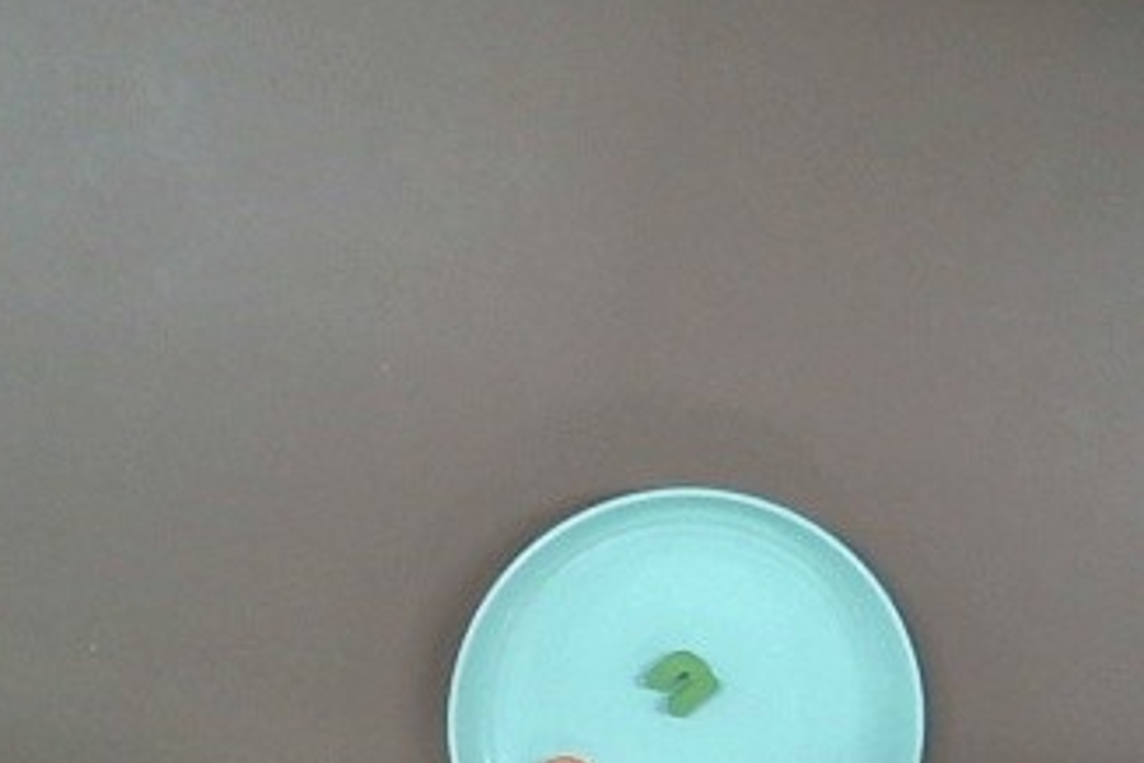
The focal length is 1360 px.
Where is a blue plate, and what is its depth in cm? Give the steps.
Pixel: (809, 726)
Opposite edges: (449, 722), (921, 722)
Size in pixels = 921 − 449 = 472 px
True size ≈ 19.8 cm
Depth = focal length × true size / size in pixels = 1360 × 19.8 / 472 = 57.1 cm
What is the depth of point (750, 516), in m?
0.563
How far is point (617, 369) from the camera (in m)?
0.571
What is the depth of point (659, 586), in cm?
57.4
